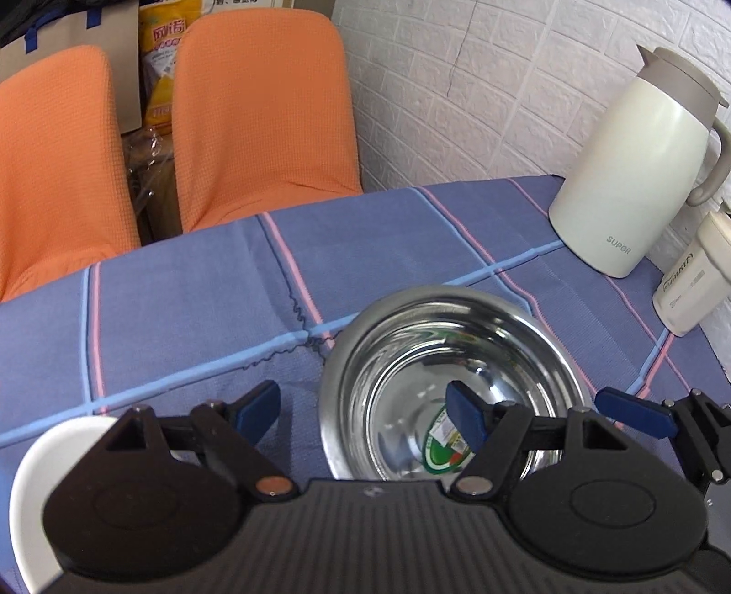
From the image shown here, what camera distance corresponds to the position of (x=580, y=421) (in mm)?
83

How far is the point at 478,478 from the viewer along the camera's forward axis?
0.209 feet

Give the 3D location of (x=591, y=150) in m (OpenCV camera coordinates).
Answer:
(0.223, -0.159, 0.274)

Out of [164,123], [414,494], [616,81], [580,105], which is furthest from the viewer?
[164,123]

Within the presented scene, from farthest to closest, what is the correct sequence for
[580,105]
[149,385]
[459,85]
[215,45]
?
[459,85] > [215,45] > [580,105] > [149,385]

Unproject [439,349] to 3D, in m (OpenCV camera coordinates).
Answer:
(0.031, 0.023, 0.167)

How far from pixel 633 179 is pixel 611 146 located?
0.039m

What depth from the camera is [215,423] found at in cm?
8.0

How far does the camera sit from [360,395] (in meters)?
0.141

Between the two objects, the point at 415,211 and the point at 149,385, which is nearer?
the point at 149,385

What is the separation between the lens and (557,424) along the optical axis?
8.9cm

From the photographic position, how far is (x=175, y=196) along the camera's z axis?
2.396ft

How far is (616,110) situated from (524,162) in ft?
0.865

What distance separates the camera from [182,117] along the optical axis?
0.462 m

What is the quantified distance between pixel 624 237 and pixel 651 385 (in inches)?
5.90

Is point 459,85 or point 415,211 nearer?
point 415,211

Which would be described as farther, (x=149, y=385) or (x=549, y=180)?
(x=549, y=180)

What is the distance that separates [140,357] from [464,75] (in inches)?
25.79

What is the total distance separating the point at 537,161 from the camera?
0.470 m

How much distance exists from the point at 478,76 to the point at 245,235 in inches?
20.56

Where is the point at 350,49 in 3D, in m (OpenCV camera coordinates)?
(-0.074, -0.729, 0.777)

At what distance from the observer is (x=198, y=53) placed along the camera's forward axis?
1.366ft

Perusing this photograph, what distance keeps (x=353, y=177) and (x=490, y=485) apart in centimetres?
73.4
